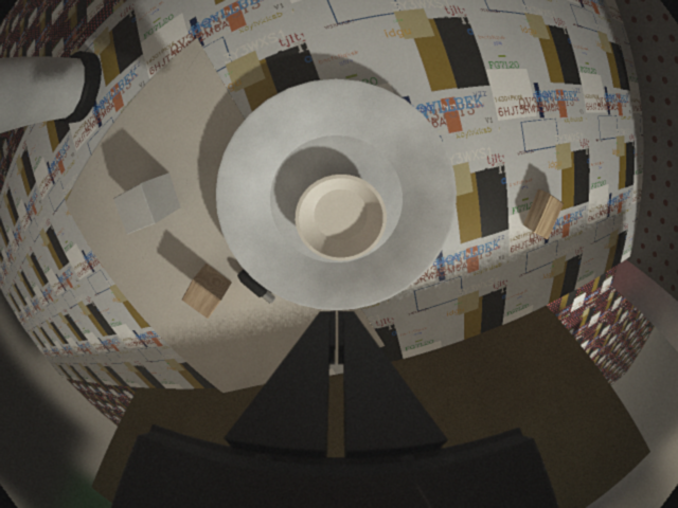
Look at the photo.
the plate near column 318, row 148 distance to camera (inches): 7.7
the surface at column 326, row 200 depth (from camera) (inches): 8.4
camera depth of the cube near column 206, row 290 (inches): 8.7
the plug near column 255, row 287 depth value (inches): 9.7
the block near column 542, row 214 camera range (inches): 8.0
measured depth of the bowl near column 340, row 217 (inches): 8.7
